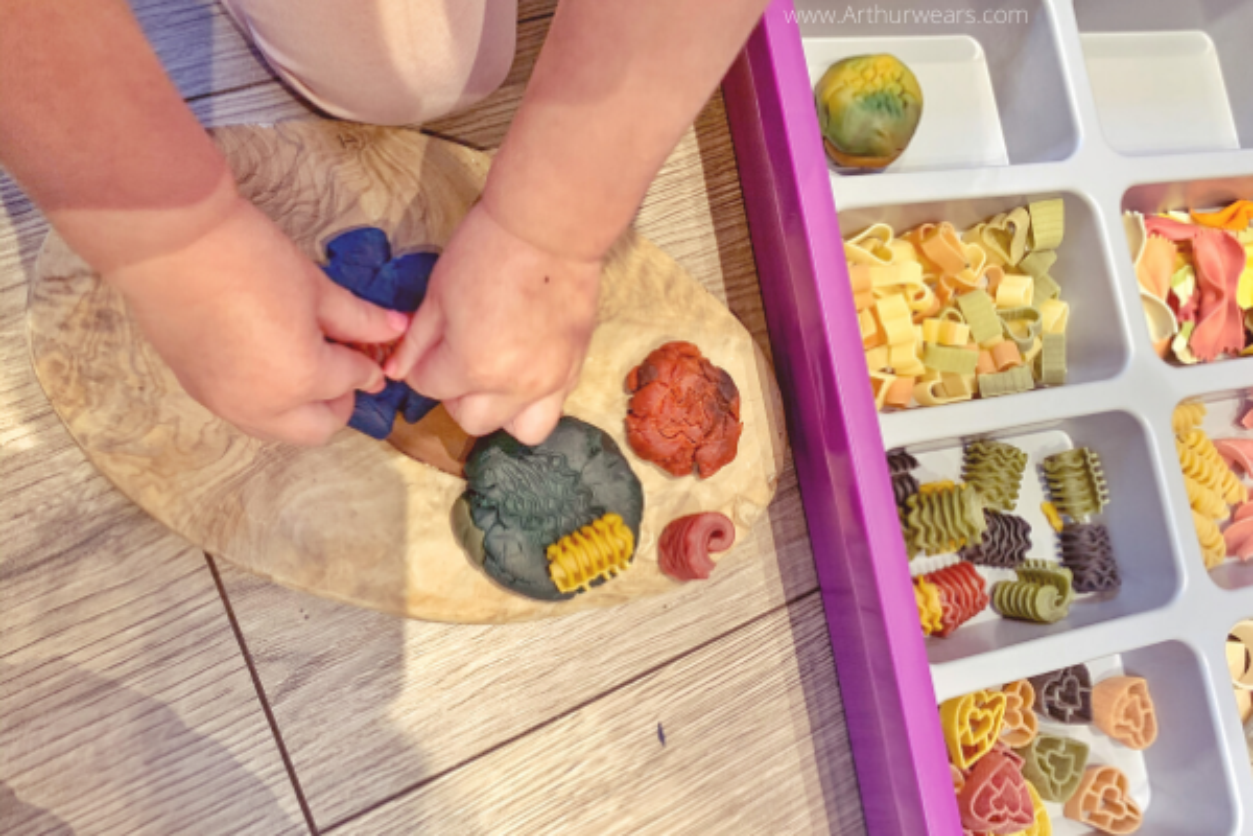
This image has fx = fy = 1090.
[request] Looking at this photo, what's the depth of the green pasta at column 942, row 521, in centimetres? Number only.
[reply] 45.5
[request] Looking at this photo, what's the depth of the yellow corn-shaped pasta at column 592, row 554, in centimetres? Number only.
[reply] 39.0
[request] Looking at this photo, what's the depth of the spot at column 439, row 680, in centimetres? Number only.
[reply] 42.3
[request] Looking at this photo, what's the depth of the spot at column 124, row 80, in centimetres? Number only.
[reply] 28.0
[request] Looking at this photo, what's the depth of the spot at column 479, row 360, in centimetres? Number only.
[reply] 34.1
[request] Looking at this photo, what's the depth of the spot at column 719, row 615, in centimetres? Number only.
[reply] 46.0
[request] What's the as-the-crow-flies distance from the yellow corn-shaped pasta at column 592, row 554 to the spot at column 719, row 615, in centimetres? Number only.
[reply] 9.3
[request] Report the point-to-point distance between the green pasta at column 942, row 521 and the spot at column 439, row 680. (in centimetres) Number only.
[reply] 21.6
